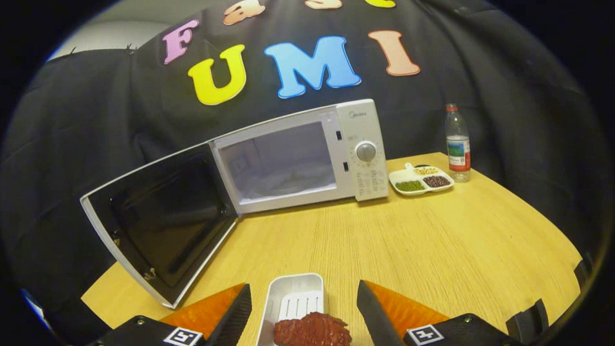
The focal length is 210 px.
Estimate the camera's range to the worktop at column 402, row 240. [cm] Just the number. 29.6
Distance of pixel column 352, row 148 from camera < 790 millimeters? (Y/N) Y
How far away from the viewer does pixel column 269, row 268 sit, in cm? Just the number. 31.0
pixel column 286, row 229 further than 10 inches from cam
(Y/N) Y
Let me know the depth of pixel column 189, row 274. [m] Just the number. 0.297
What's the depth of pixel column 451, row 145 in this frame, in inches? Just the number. 16.4
